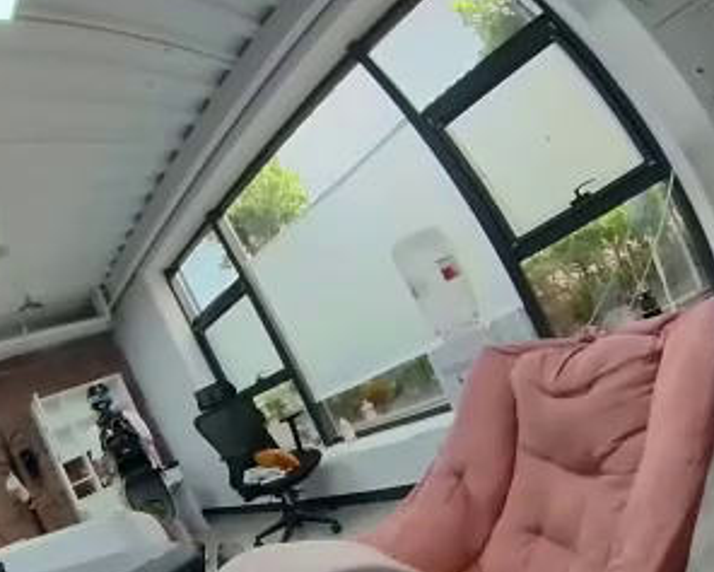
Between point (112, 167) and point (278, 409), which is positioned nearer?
point (112, 167)

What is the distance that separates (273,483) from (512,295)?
1.74 metres

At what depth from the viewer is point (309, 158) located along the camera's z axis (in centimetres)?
261.4

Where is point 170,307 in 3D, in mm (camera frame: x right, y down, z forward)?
(-1758, 162, 3190)

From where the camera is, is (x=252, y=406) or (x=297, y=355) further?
(x=297, y=355)

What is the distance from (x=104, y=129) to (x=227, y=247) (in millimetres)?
1348

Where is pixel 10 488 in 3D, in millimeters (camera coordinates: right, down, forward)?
(-2790, 1644, 1780)

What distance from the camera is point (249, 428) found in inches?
94.58

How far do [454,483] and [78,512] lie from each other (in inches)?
130.96

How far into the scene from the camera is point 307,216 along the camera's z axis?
2677 mm

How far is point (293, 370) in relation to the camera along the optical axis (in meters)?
2.83

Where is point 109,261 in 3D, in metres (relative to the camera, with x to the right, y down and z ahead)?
(-2.391, -0.344, 3.096)

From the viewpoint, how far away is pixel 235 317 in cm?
306.9

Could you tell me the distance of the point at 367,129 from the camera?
2.40 m

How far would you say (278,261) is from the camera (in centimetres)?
283.4

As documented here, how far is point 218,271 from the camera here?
10.241ft

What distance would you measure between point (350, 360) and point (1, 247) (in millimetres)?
2806

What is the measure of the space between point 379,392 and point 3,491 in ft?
11.31

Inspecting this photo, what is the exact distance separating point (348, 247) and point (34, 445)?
10.937ft

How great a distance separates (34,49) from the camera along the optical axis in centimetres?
120.4

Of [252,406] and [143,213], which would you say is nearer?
[252,406]
